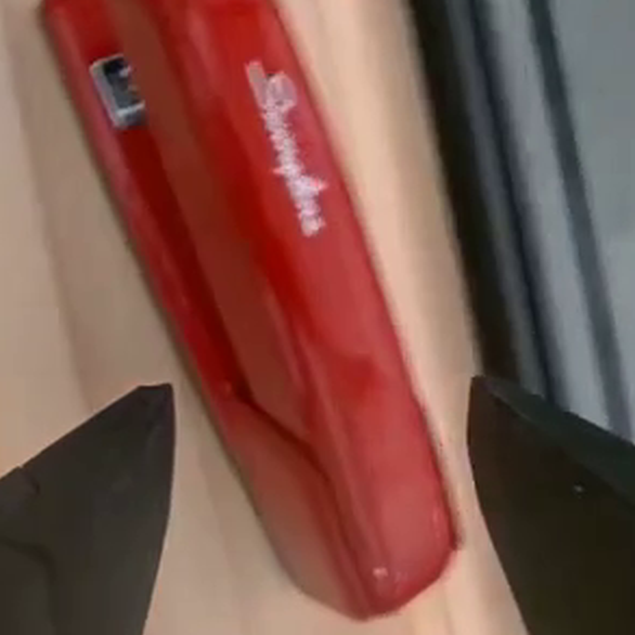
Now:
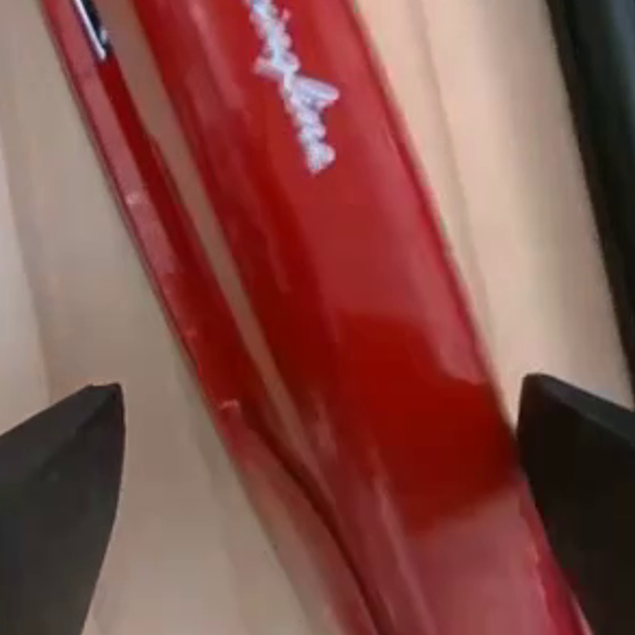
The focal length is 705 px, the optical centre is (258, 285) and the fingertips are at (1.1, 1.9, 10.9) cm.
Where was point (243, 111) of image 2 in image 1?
[264, 198]
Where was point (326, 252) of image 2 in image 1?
[314, 288]
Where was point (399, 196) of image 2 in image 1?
[354, 253]
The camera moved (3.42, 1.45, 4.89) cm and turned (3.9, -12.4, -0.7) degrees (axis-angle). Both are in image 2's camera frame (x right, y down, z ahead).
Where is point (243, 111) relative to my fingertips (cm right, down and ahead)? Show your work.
Same point in image 1: (264, 198)
Lens distortion: small
With the camera's turn undone = (264, 198) rotated by (-3.9, 12.4, 0.7) degrees = (420, 246)
Parallax in x = 420 − 243 = 177 px
Pixels from centre = 420 − 258 = 162 px
Depth = (focal length × move right − pixels from centre × move ahead) ÷ parallax = (705 × 3.42 − 162 × 4.89) ÷ 177 = (2411.1 − 792.18) ÷ 177 = 1618.92 ÷ 177 = 9.1 cm
Right of the camera = (x − centre x) × depth ÷ focal length = (243 − 258) × 9.1 ÷ 705 = -0.2 cm
Down from the camera = (y − centre y) × depth ÷ focal length = (111 − 285) × 9.1 ÷ 705 = -2.2 cm
Offset = (right, down, depth) − fingertips = (-0.2, -2.2, 9.1) − (1.1, 1.9, 10.9) = (-1.3, -4.1, -1.8) cm
If I closed now, would that point be between the fingertips? no
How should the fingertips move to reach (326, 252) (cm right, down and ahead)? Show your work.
Same point in image 1: (314, 288)
Lens distortion: small
With the camera's turn undone = (314, 288) rotated by (-3.9, 12.4, 0.7) degrees = (473, 339)
Parallax in x = 473 − 326 = 147 px
Pixels from centre = 473 − 258 = 215 px
Depth = (focal length × move right − pixels from centre × move ahead) ÷ parallax = (705 × 3.42 − 215 × 4.89) ÷ 147 = (2411.1 − 1051.35) ÷ 147 = 1359.75 ÷ 147 = 9.2 cm
Right of the camera = (x − centre x) × depth ÷ focal length = (326 − 258) × 9.2 ÷ 705 = 0.9 cm
Down from the camera = (y − centre y) × depth ÷ focal length = (252 − 285) × 9.2 ÷ 705 = -0.4 cm
Offset = (right, down, depth) − fingertips = (0.9, -0.4, 9.2) − (1.1, 1.9, 10.9) = (-0.2, -2.3, -1.7) cm
If I closed now, would that point be between the fingertips? no
